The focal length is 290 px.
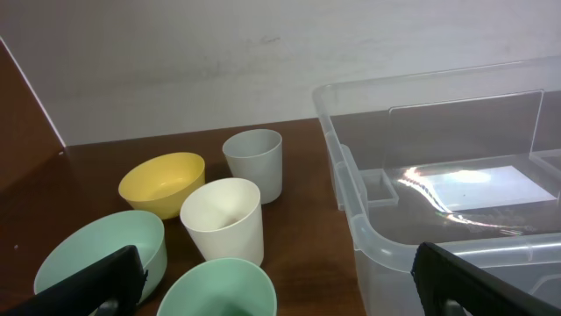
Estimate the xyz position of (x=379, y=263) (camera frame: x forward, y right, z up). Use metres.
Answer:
(0.110, 0.038, -0.041)

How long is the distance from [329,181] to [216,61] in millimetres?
338

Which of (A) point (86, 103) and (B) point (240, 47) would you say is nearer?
(B) point (240, 47)

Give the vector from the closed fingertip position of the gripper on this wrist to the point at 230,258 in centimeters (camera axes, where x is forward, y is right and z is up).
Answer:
(11.0, -3.6, -3.8)

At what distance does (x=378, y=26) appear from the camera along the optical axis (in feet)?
1.75

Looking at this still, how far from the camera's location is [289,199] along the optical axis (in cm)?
38.9

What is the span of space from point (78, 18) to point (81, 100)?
16.6 centimetres

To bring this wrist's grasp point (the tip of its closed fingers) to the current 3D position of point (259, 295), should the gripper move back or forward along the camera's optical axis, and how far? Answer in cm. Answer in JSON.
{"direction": "forward", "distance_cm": 10.5}

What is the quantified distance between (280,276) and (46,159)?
619 millimetres

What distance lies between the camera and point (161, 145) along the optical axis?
60.0cm

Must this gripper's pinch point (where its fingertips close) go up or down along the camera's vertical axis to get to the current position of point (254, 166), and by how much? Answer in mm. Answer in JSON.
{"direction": "up", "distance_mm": 24}

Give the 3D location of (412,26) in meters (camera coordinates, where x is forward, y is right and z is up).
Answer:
(0.531, 0.246, 0.248)

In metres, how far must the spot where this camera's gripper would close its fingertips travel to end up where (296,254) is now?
0.22

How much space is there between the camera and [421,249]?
9.2cm

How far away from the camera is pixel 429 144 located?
382 mm

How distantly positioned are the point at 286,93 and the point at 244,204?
350mm

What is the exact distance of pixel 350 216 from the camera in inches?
4.92

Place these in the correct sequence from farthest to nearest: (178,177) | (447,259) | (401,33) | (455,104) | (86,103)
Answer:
(86,103) → (401,33) → (178,177) → (455,104) → (447,259)

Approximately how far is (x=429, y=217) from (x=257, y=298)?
225 mm

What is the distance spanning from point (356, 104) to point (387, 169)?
0.394ft

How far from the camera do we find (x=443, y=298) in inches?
3.20

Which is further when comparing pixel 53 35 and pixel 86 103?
pixel 86 103

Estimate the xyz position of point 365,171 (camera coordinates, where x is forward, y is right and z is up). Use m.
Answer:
(0.409, 0.120, -0.019)

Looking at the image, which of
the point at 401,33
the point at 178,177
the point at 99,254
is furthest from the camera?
the point at 401,33

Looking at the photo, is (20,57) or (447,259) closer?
(447,259)

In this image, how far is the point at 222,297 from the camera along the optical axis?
0.22 m

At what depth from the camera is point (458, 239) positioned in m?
0.29
